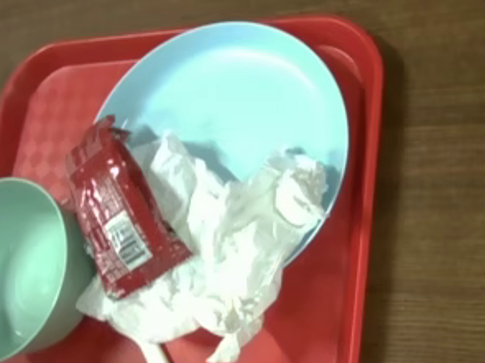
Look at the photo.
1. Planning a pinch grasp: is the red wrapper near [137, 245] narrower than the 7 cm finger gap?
yes
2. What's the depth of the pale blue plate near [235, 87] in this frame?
Looks like 35.9 cm.
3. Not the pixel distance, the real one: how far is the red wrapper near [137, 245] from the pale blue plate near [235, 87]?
About 12.6 cm apart.
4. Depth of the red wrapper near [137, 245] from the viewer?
31.2 cm.
